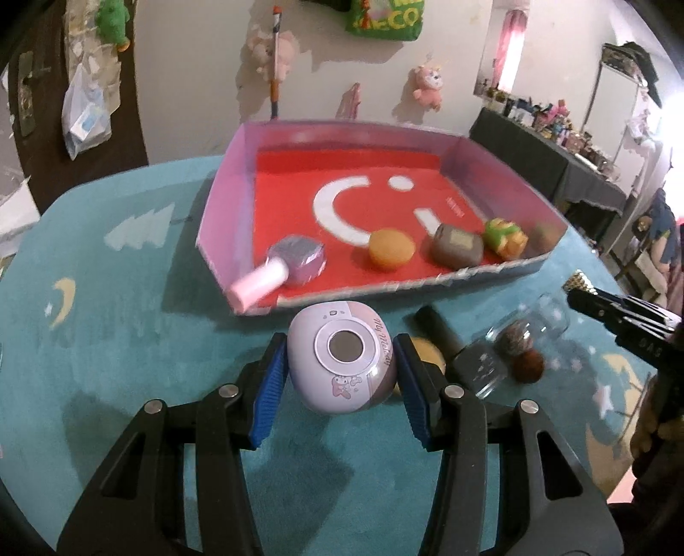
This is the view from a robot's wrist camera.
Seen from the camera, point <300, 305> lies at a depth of 14.8 cm.
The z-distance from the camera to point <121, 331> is 14.4 cm.
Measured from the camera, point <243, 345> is 15.6 cm away.
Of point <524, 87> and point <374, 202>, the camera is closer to point <374, 202>.
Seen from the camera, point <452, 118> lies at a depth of 120.6 cm.
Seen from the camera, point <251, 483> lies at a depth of 10.0 cm.
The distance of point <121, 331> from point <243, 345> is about 10.3 cm.
